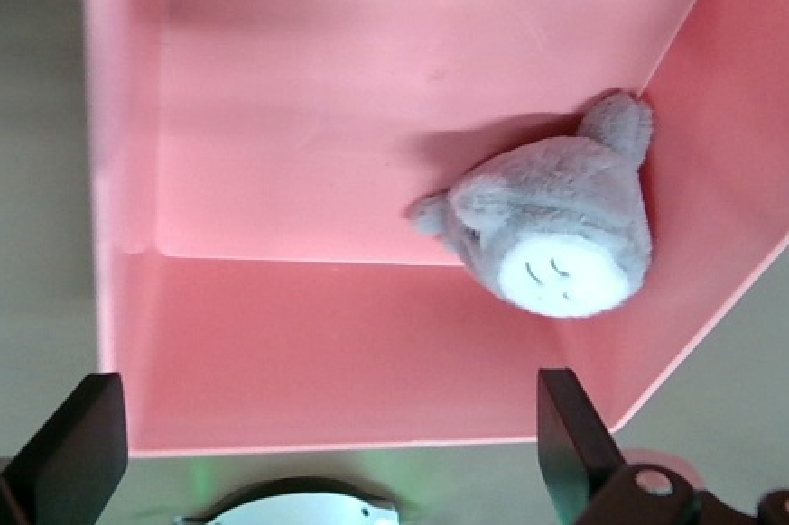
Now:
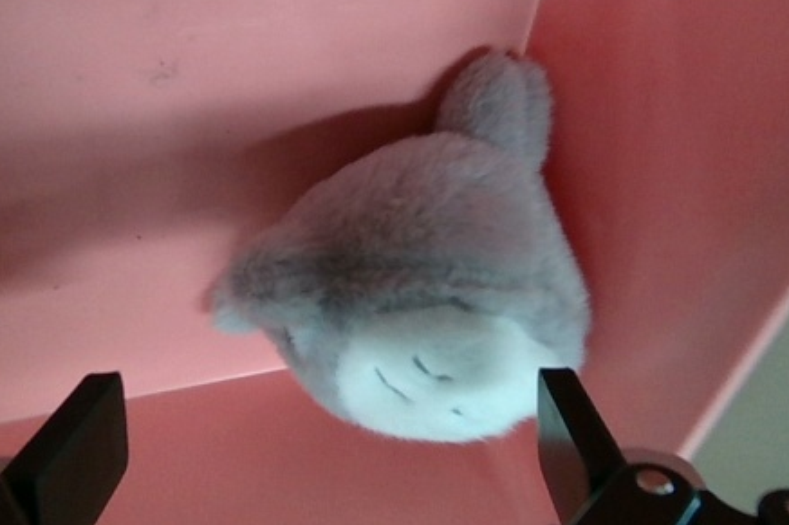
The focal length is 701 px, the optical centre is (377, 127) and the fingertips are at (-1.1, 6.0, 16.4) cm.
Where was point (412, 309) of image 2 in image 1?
[556, 233]
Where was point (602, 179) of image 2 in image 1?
[675, 182]
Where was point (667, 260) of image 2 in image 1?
[703, 235]
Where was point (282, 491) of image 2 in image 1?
[430, 335]
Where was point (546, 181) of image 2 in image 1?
[640, 177]
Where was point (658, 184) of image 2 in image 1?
[707, 191]
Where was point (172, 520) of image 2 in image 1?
[362, 337]
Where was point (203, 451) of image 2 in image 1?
[382, 303]
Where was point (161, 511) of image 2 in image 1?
[355, 331]
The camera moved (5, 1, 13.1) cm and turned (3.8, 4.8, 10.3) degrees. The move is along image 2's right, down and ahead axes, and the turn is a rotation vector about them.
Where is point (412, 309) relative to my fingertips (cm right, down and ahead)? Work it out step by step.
Match in image 1: (556, 233)
Lens distortion: small
With the camera's turn undone = (556, 233) rotated by (-3.8, -4.8, -10.3) degrees = (516, 250)
Disparity in x = 516 - 412 = 104 px
Pixels from centre = 516 - 377 = 139 px
Depth = (focal length · move right - pixels from centre · move ahead) / disparity = (701 · 5 - 139 · 13.1) / 104 = (3505 - 1820.9) / 104 = 1684.1 / 104 = 16.2 cm
Right of the camera = (x - centre x) · depth / focal length = (412 - 377) · 16.2 / 701 = 0.8 cm
Down from the camera = (y - centre y) · depth / focal length = (309 - 127) · 16.2 / 701 = 4.2 cm
From the fingertips = (right, down, depth) - fingertips = (0.8, 4.2, 16.2) - (-1.1, 6.0, 16.4) = (1.9, -1.8, -0.2) cm
Between the fingers? maybe
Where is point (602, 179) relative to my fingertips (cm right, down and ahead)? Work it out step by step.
Match in image 1: (675, 182)
Lens distortion: small, but there's too little parallax to triangulate reliably
Depth ≈ 18.2 cm
Right of the camera = (x - centre x) · depth / focal length = (602 - 377) · 18.2 / 701 = 5.8 cm
Down from the camera = (y - centre y) · depth / focal length = (179 - 127) · 18.2 / 701 = 1.4 cm
From the fingertips = (right, down, depth) - fingertips = (5.8, 1.4, 18.2) - (-1.1, 6.0, 16.4) = (6.9, -4.6, 1.8) cm
Between the fingers? no
